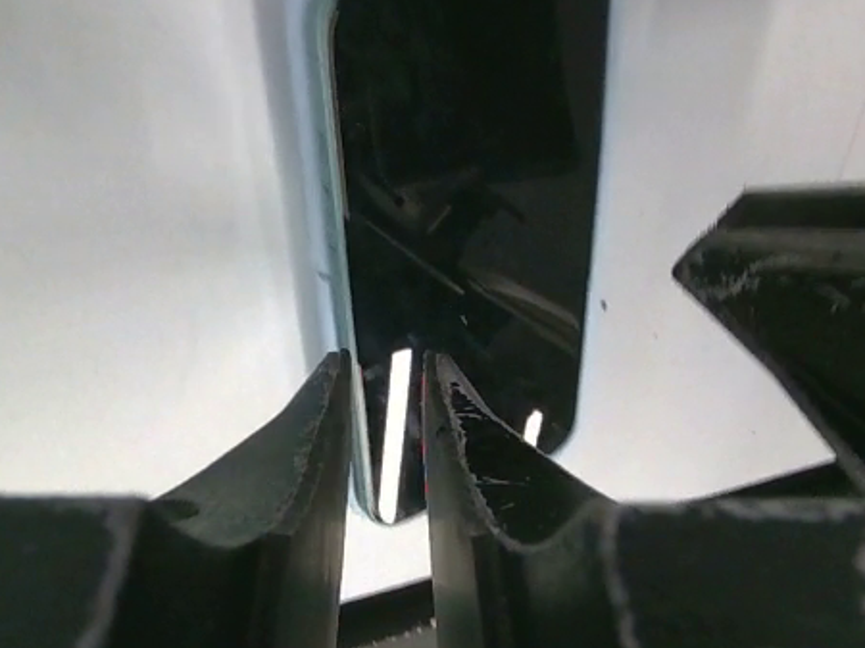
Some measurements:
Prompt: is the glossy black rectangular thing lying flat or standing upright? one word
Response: Flat

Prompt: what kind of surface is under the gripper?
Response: It's a plain, smooth white or pale grey surface.

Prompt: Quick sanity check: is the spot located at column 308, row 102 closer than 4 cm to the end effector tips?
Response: no

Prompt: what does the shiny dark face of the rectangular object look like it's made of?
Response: It looks like glass or glossy plastic, since it shows clear reflections.

